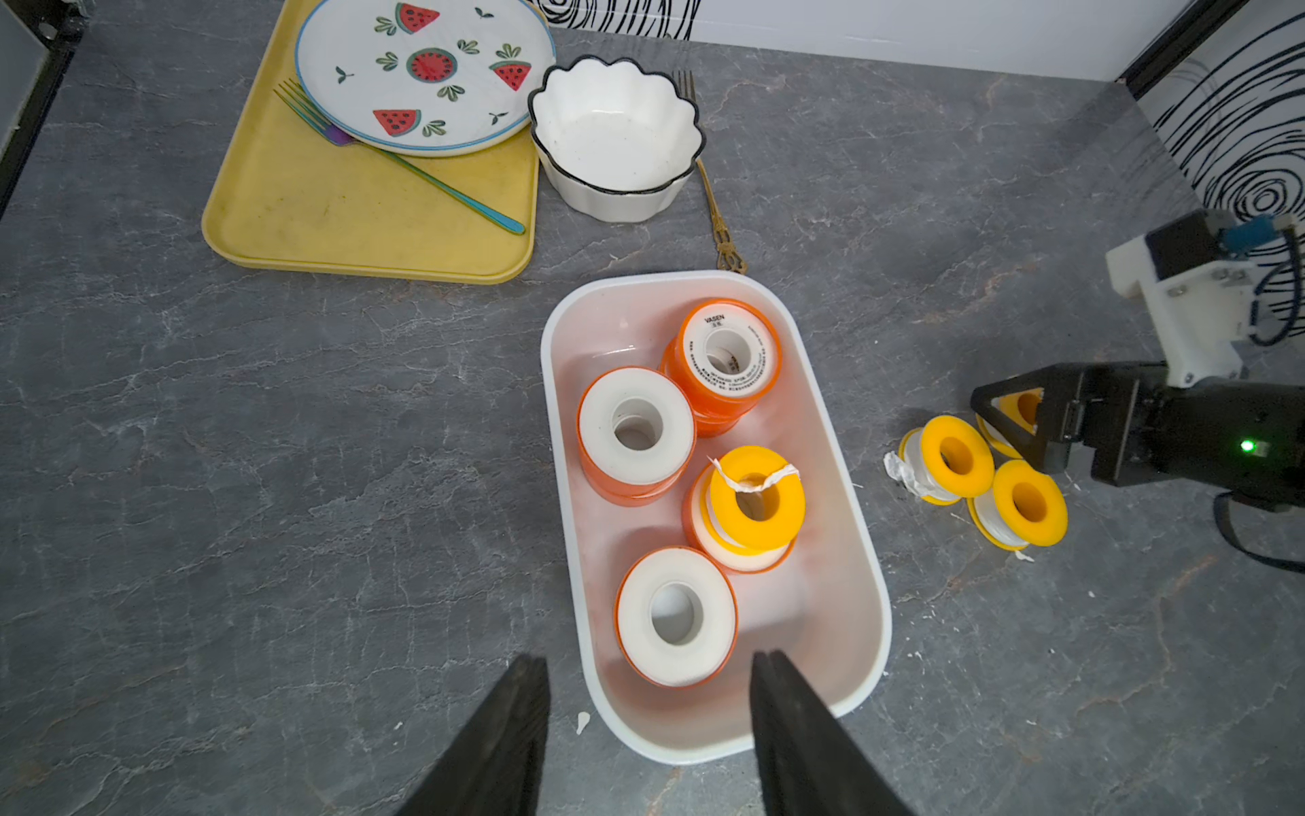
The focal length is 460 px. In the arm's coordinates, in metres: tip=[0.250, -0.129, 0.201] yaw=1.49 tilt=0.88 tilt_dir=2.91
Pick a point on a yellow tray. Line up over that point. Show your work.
Yellow tray: at (310, 205)
Where the gripper would land: (599, 639)
Gap right in the picture ≈ -0.221 m
Gap up in the picture ≈ 0.277 m
Picture right, in the arm's axes = (cos(yaw), sin(yaw)) = (cos(1.49), sin(1.49)) = (0.081, 0.997)
Picture up, in the arm's axes = (-sin(yaw), cos(yaw)) = (-0.997, 0.081)
Move = gap right * picture right + gap up * picture up = -0.221 * (0.081, 0.997) + 0.277 * (-0.997, 0.081) = (-0.294, -0.198) m
Target = tip + move = (0.250, -0.129) + (-0.294, -0.198) = (-0.044, -0.327) m
Distance to move = sqrt((-0.294)^2 + (-0.198)^2) = 0.354 m
Lined up before moving (within 0.02 m)? 0.354 >= 0.02, so no
